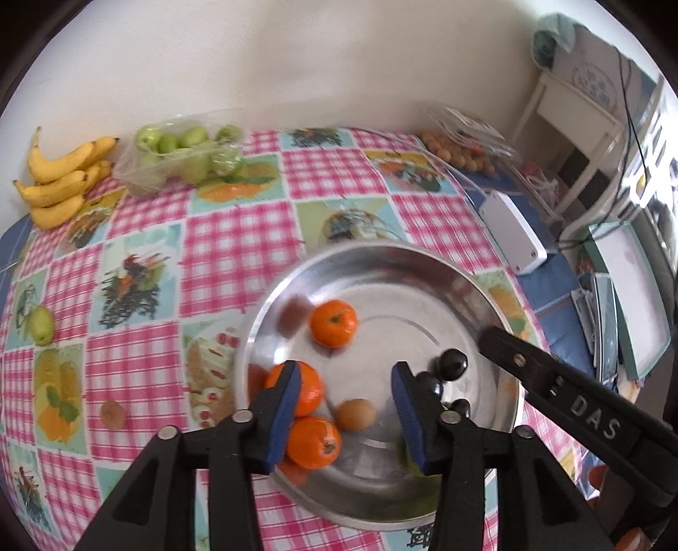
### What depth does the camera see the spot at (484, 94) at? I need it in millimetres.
Roughly 359 millimetres

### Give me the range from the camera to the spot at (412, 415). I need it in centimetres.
Roughly 8.0 centimetres

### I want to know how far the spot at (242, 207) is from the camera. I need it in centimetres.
Roughly 26.6 centimetres

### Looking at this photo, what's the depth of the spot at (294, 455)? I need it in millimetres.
Roughly 146 millimetres

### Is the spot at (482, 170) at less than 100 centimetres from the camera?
Yes

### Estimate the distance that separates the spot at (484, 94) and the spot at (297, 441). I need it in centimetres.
Roughly 64.6 centimetres

